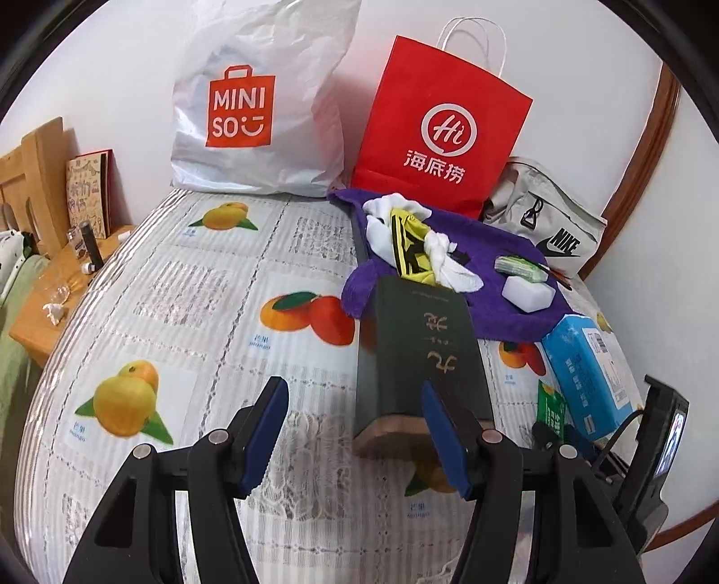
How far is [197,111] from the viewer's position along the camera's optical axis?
0.750ft

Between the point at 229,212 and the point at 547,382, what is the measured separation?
44.1 cm

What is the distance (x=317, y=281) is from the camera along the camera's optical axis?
0.876 feet

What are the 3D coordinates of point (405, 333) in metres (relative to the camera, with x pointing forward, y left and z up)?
(0.171, -0.031, -0.014)

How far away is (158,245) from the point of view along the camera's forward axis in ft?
0.79

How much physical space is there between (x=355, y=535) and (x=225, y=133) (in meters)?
0.40

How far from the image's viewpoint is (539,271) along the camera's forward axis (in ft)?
1.04

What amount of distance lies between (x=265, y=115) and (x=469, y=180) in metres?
0.32

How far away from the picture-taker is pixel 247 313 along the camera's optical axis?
222 mm

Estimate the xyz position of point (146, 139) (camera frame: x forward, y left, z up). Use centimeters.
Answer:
(36.1, 42.9, 35.5)

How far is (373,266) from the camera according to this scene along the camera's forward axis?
0.24 metres

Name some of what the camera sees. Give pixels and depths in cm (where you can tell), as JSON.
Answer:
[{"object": "dark book", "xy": [423, 346], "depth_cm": 16.7}, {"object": "white sponge block", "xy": [528, 292], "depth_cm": 30.8}, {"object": "purple towel", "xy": [499, 310]}]

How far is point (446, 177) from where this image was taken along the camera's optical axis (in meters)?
0.38

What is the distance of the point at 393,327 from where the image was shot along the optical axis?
6.80 inches

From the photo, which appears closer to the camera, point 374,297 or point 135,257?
point 374,297

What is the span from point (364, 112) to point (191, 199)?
1.012 feet

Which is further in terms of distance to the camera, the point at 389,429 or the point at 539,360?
the point at 539,360

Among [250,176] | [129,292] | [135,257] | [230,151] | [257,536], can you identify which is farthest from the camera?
[250,176]
